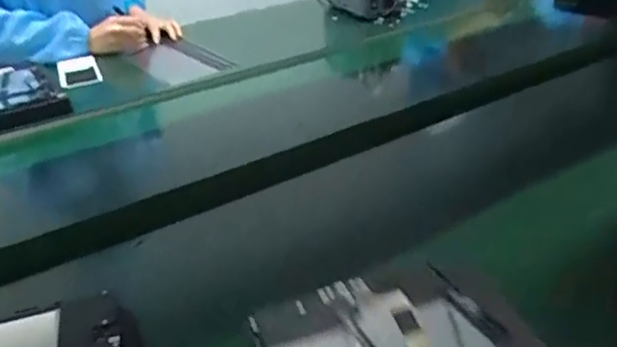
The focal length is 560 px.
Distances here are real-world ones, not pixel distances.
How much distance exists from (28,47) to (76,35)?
0.087 meters

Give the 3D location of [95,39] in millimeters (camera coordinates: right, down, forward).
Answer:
(-423, -266, 1096)

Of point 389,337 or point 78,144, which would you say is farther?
point 78,144

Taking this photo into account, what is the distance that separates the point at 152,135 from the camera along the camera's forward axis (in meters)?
1.290

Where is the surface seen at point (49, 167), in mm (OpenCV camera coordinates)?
(-499, -12, 1061)

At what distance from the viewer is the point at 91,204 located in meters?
1.165

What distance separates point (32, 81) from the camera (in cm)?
88.4

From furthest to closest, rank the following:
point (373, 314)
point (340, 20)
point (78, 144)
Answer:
point (340, 20)
point (78, 144)
point (373, 314)

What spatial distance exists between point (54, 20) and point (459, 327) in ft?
3.097

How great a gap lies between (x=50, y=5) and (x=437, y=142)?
0.797 meters

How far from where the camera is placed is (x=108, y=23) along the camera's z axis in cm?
108.8

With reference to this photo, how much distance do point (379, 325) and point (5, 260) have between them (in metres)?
0.364

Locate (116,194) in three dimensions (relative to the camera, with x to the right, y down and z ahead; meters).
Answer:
(-0.415, 0.044, 1.199)

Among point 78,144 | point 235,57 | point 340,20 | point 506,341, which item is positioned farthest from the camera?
point 235,57

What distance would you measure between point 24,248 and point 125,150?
637 mm

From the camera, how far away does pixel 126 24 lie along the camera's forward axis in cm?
109.3

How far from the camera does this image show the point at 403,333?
37.8 centimetres

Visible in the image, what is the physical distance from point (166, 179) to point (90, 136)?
1.134 ft

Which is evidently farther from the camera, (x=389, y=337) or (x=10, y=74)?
(x=10, y=74)

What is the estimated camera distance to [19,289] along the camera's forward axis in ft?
1.681

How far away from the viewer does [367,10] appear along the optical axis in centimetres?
120.6

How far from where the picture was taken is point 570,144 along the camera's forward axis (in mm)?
680

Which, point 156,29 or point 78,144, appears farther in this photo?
point 156,29
